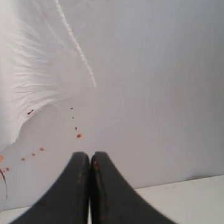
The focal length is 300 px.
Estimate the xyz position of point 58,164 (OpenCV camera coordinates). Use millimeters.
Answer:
(-116, 114, 658)

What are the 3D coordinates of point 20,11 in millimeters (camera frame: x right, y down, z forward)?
(-161, -177, 522)

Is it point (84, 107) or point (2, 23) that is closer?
point (2, 23)

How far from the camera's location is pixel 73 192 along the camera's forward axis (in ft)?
0.277

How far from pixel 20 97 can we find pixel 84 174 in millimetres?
483

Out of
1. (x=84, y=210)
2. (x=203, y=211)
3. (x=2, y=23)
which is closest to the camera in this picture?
(x=84, y=210)

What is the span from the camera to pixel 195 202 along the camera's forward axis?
0.622 m

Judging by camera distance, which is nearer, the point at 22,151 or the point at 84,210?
the point at 84,210

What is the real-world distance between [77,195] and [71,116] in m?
0.551

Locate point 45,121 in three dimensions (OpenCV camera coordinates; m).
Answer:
(-0.138, 0.019, 0.624)

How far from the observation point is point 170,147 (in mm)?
673

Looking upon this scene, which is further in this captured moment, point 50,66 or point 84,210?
point 50,66

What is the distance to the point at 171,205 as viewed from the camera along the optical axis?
0.622m

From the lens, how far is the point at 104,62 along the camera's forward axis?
1.969ft

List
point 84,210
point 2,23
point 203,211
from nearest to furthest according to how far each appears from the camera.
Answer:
point 84,210
point 2,23
point 203,211

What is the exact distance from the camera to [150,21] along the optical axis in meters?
0.587

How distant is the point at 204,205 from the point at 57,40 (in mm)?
419

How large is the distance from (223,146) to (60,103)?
0.360 m

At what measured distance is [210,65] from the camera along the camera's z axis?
0.626 meters

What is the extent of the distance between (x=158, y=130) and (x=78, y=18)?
11.18 inches

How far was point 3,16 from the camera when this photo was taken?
1.661 ft

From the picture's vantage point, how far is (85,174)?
0.097 metres

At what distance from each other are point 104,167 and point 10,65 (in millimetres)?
469
